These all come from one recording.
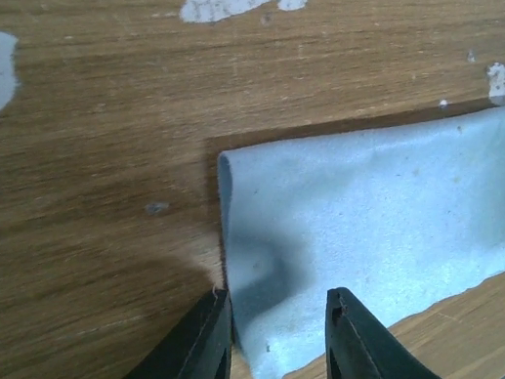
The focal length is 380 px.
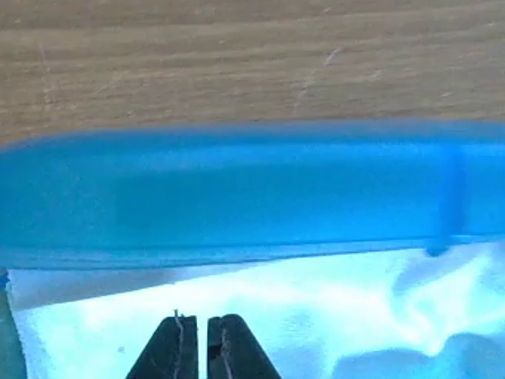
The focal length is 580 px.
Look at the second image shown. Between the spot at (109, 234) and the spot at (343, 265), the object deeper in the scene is the spot at (343, 265).
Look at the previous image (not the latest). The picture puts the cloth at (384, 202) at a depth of 11.0cm.
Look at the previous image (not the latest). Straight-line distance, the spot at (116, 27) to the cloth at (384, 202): 8.2cm.
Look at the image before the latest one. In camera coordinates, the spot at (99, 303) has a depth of 8.6cm.
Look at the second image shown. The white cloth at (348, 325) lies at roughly 15.3cm from the camera.
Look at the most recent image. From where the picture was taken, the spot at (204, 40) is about 13.8cm away.
